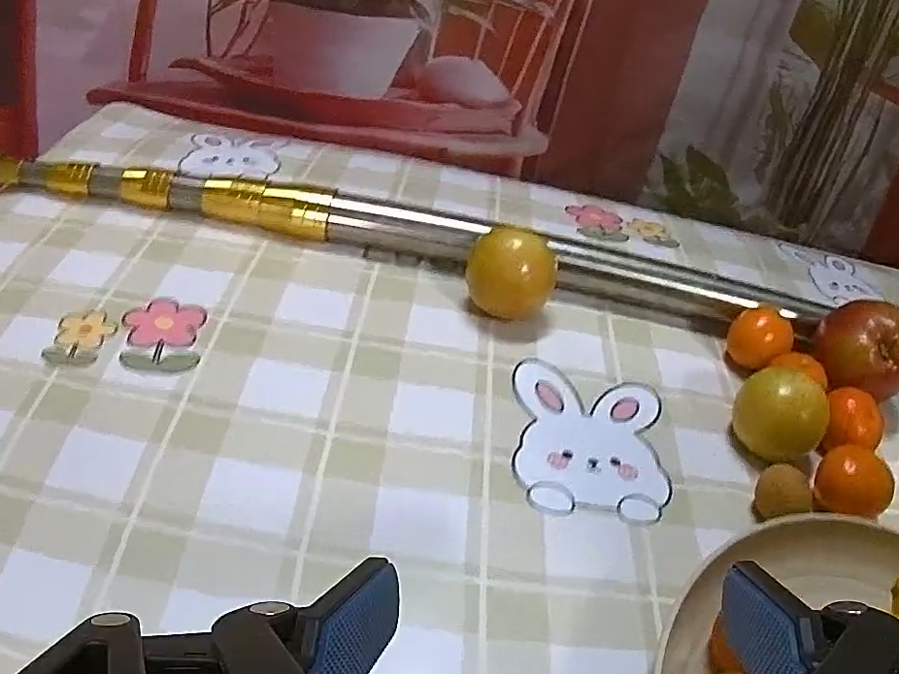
> Is pulling the yellow-green fruit at (780, 413) to the right in the photo a way to move it away from the single yellow fruit at (512, 273)?
Yes.
> If you crop this photo a little at a time from the top edge, which of the small brown fruit at (782, 493) or the red apple gets cut off first?
The red apple.
> If you stood opposite the camera facing the lens, which side is the small brown fruit at (782, 493) on, left or right?
Left.
> In a pixel editor, which arrow, left or right, would you hold to drag a marker placed on the single yellow fruit at (512, 273) over to the red apple?
Right.
> Which half of the picture (right or left) would you mask so that the red apple stays visible?
Left.
> Would a line sliding down from the top of the photo reach the red apple before the small brown fruit at (782, 493)?
Yes.
